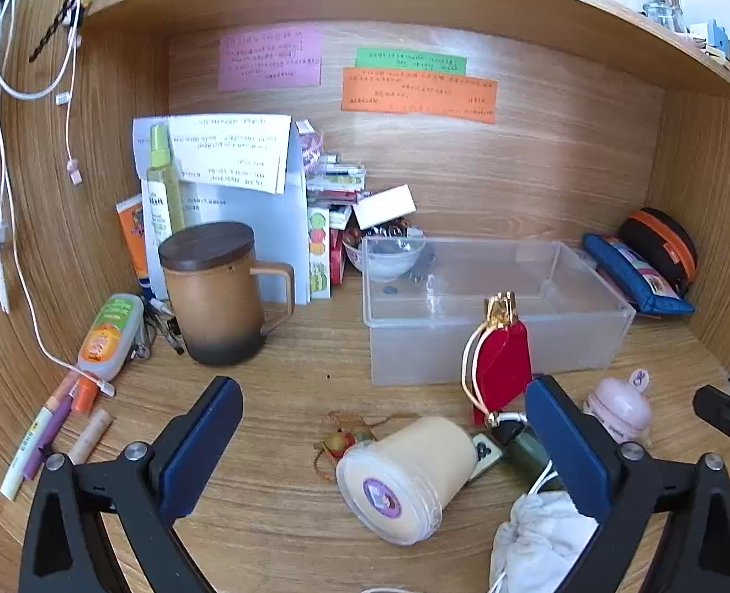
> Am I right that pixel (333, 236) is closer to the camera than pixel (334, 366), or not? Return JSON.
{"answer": false}
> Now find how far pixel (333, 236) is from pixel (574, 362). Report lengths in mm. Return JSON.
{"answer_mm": 293}
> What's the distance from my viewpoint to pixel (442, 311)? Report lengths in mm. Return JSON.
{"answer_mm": 387}
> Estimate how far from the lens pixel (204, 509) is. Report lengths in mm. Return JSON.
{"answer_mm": 179}
